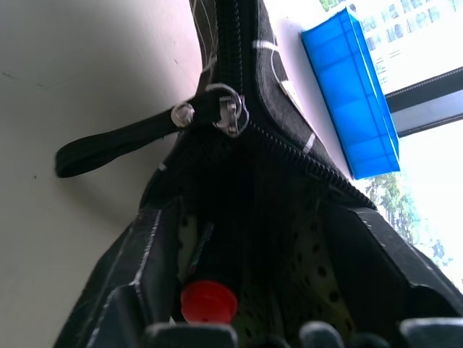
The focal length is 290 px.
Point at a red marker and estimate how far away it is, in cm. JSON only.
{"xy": [208, 300], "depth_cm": 8.8}
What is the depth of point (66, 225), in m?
0.099
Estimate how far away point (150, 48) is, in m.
0.161
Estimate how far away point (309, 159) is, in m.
0.083
